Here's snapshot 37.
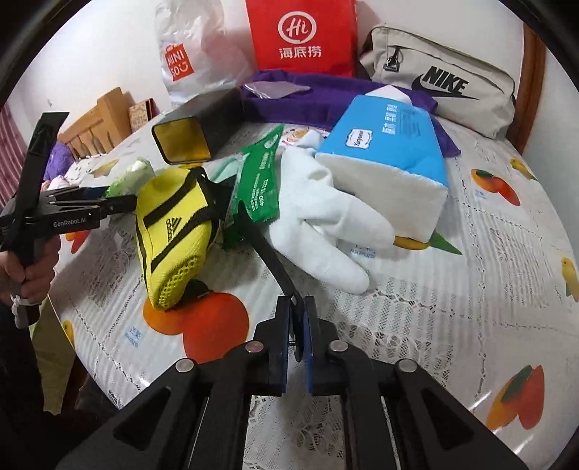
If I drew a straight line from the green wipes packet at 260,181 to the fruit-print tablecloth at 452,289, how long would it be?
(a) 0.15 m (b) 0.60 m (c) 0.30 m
a
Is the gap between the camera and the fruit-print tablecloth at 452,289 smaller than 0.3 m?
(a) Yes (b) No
a
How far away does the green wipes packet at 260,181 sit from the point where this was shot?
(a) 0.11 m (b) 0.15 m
b
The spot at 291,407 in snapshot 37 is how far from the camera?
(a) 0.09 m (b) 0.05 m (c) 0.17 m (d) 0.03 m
a
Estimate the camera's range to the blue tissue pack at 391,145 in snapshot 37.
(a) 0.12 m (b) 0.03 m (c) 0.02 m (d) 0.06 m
a
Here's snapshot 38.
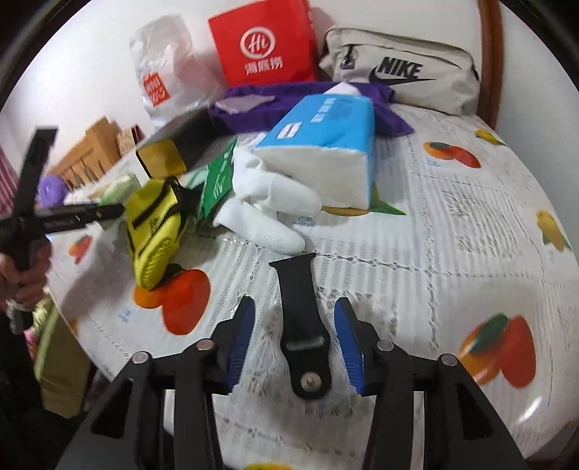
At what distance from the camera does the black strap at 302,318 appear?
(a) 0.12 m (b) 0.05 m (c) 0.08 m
a
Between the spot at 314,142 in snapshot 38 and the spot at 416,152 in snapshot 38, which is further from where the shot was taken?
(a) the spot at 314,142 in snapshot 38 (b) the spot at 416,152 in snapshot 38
b
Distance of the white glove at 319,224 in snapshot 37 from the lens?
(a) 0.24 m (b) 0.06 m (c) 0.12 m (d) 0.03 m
c
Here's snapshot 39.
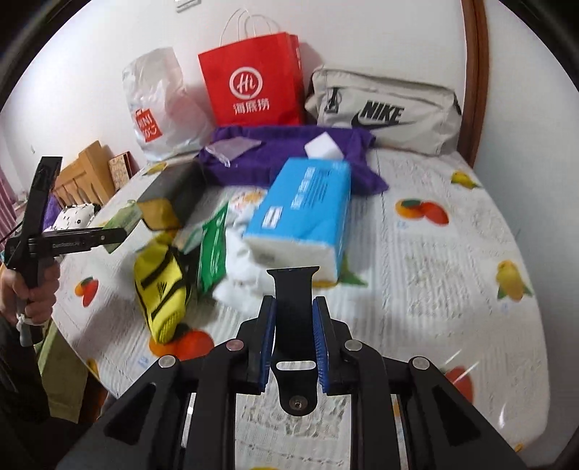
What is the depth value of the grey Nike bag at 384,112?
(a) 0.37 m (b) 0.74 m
a
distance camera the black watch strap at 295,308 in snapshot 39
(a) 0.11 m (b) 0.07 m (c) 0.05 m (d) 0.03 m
a
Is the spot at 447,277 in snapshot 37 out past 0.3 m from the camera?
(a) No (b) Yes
a
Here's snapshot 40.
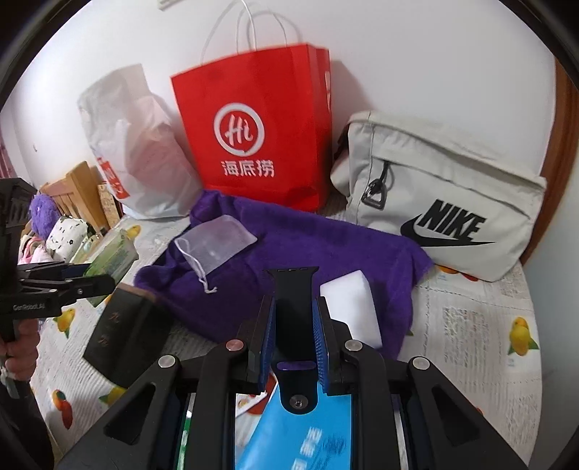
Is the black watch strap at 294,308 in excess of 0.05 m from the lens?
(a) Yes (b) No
a
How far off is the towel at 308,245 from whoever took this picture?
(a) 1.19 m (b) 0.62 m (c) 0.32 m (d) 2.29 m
c
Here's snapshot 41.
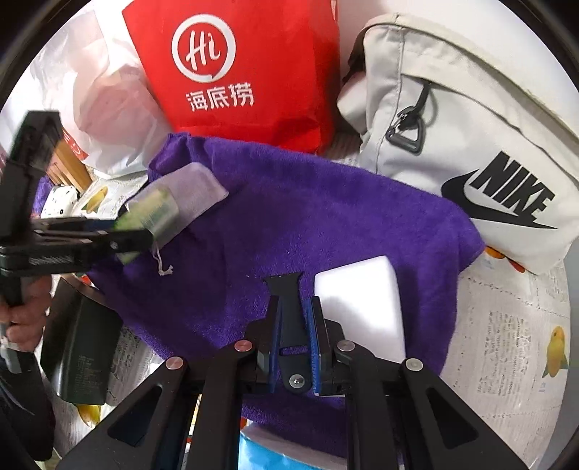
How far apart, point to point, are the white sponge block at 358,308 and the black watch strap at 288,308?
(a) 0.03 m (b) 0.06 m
b
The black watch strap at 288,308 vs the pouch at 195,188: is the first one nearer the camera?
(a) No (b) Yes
b
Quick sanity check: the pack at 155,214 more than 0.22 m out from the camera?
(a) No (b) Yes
a
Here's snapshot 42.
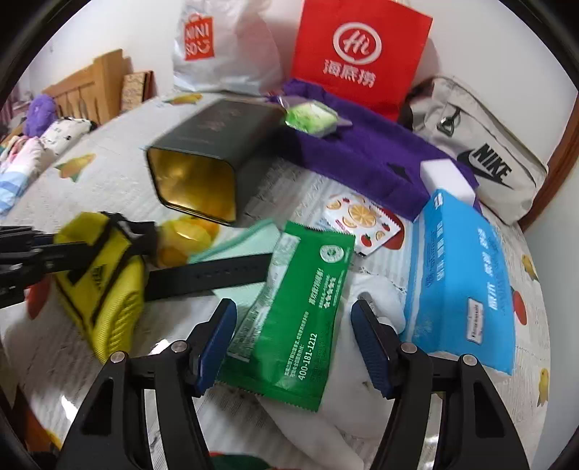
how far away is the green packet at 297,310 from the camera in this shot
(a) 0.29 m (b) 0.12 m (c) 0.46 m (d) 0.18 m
b
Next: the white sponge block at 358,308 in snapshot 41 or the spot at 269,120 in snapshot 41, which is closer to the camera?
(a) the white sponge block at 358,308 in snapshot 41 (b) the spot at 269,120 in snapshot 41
a
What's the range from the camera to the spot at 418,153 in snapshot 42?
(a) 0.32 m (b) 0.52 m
a
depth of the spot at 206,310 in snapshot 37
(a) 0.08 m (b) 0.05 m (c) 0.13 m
c
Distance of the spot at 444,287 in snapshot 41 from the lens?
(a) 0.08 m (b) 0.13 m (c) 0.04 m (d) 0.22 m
b
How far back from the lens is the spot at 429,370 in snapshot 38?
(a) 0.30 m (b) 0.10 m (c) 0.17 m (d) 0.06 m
d
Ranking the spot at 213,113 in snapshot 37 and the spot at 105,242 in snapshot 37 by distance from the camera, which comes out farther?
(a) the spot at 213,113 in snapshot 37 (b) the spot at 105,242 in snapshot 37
a
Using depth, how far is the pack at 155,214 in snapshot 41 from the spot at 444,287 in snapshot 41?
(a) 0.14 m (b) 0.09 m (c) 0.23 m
c
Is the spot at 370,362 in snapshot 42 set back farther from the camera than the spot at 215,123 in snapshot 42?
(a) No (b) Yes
a
